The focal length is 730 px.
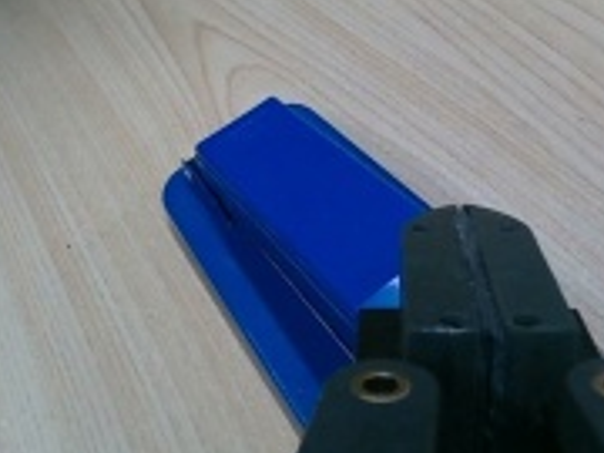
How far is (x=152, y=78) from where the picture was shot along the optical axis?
0.24m

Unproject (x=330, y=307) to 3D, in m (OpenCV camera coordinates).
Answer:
(0.006, 0.016, 0.148)

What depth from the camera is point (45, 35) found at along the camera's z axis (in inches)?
10.82

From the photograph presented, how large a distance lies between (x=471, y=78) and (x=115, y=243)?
11.1cm

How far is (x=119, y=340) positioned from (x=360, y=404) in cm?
13.2

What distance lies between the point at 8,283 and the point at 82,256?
0.069 ft

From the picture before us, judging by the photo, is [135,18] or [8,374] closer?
[8,374]

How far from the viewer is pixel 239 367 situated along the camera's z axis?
0.17 metres

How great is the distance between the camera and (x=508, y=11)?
0.22m

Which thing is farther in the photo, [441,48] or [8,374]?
[441,48]

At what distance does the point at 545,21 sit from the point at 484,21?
0.02 meters

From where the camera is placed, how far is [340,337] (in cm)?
15.1

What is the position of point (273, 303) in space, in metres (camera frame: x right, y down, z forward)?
(-0.006, 0.017, 0.168)

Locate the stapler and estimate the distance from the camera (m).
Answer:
(300,213), 0.165 m

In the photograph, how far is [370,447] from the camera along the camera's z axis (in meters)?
0.06

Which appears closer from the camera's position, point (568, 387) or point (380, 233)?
point (568, 387)

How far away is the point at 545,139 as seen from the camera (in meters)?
0.19

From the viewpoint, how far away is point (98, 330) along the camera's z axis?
19.3 centimetres
